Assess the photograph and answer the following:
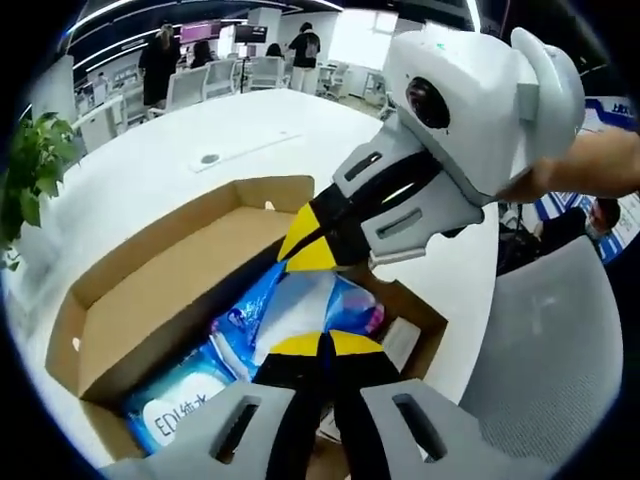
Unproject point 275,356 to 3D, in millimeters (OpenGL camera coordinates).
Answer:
(-22, -51, -78)

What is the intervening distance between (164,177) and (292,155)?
28.3 cm

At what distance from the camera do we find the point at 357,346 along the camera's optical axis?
0.089m

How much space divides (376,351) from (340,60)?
5929 millimetres

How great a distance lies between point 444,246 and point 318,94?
4.662 metres

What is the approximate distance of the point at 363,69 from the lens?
3777mm

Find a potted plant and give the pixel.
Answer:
[35,165]

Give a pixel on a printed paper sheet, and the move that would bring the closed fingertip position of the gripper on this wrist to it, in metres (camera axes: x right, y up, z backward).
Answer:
(400, 345), offset (0.063, -0.038, -0.026)

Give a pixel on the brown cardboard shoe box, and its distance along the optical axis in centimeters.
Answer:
(150, 300), 12.8 centimeters

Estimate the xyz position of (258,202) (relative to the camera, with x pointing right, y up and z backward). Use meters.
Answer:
(-0.086, 0.044, -0.253)

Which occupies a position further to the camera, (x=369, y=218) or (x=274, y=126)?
(x=274, y=126)

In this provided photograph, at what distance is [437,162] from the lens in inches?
3.90

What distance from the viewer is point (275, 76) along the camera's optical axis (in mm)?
2397

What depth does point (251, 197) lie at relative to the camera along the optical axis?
0.854 ft

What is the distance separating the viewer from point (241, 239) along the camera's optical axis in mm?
185

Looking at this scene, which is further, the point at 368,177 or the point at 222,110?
the point at 222,110

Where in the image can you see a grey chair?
(550, 350)

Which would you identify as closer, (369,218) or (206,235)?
(369,218)

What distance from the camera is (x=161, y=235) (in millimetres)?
204

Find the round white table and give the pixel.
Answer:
(150, 170)

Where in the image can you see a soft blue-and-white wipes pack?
(300, 305)

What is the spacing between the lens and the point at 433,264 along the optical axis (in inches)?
11.82

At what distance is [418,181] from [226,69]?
2.798 metres
